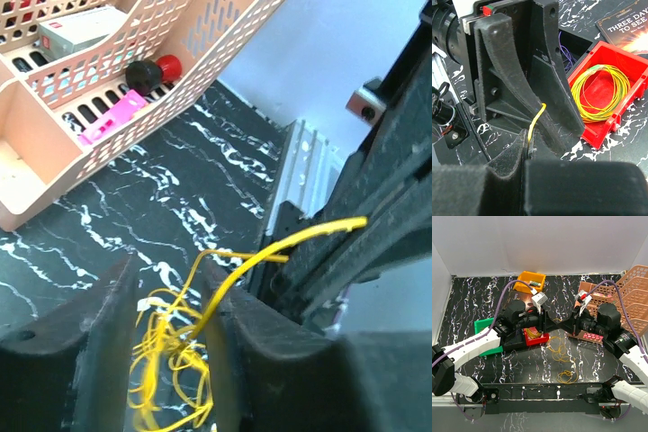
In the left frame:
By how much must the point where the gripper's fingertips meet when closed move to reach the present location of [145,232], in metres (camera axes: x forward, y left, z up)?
(0.272, 0.059, 0.001)

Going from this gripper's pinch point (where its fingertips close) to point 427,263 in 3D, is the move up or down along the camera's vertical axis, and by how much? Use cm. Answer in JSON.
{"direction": "down", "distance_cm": 6.9}

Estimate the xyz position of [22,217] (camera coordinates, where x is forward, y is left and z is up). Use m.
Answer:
(0.320, 0.168, -0.001)

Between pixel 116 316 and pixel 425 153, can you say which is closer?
pixel 116 316

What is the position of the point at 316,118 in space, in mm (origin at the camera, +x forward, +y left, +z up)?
(681, -169, 165)

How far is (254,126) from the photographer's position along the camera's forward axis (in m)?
0.616

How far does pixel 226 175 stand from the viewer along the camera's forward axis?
0.534 meters

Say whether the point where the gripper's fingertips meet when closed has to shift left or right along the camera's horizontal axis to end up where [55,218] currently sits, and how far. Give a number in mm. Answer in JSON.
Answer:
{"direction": "left", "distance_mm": 137}

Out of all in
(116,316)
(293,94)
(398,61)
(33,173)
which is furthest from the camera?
(293,94)

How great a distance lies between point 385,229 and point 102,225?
1.076 feet

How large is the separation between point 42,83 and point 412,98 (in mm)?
324

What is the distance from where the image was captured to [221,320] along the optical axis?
0.293 ft

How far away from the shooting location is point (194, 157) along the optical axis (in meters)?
0.510

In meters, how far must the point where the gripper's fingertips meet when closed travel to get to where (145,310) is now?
0.252

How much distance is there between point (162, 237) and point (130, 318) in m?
0.348

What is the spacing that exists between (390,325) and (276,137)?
0.339 m

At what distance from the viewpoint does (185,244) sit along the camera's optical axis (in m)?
0.447

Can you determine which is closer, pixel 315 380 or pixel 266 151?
pixel 315 380

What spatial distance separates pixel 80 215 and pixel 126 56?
20.0 cm

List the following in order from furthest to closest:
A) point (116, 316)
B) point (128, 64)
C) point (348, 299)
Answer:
1. point (348, 299)
2. point (128, 64)
3. point (116, 316)

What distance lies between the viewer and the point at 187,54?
510 millimetres

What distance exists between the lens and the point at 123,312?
89mm

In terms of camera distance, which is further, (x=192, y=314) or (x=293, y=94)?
(x=293, y=94)

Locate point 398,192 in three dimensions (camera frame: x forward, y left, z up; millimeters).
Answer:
(108, -48, 6)

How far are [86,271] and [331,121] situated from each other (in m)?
0.498

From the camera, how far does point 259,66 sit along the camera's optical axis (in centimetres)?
62.7

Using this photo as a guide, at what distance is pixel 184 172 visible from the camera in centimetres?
48.9
